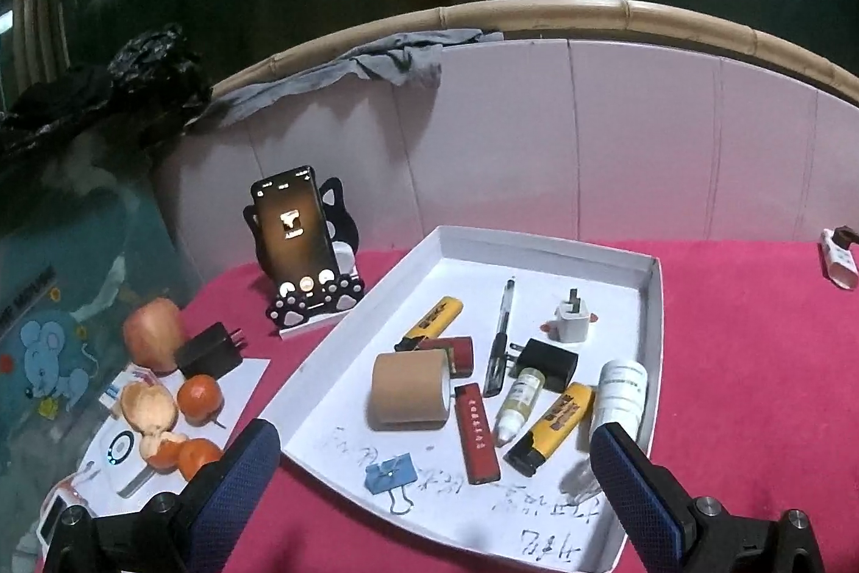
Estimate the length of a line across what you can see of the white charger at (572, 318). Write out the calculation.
Real span ≈ 4.6 cm
Edge pixels: (572, 288), (572, 342)
Span in pixels = 342 − 288 = 54 px
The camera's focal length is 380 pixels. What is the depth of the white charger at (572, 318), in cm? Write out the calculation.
Depth = focal length × real span ÷ span in pixels = 380 × 4.6 ÷ 54 = 32.4 cm
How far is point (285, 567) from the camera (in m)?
0.194
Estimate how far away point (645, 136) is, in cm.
34.0
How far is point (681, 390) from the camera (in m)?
0.249
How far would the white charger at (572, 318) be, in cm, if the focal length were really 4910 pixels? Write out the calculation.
Depth = focal length × real span ÷ span in pixels = 4910 × 4.6 ÷ 54 = 418.3 cm
